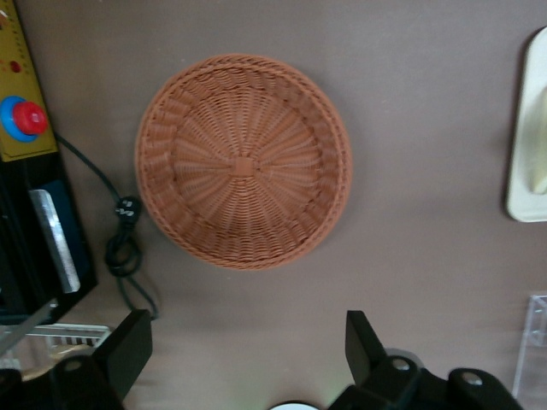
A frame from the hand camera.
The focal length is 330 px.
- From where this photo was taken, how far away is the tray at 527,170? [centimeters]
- 47.0 cm
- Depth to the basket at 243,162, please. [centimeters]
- 48.2 cm
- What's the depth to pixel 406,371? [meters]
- 0.101 m
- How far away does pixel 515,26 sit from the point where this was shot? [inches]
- 16.5 in
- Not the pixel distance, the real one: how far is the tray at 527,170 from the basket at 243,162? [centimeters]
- 40.7 cm
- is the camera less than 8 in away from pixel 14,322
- nope
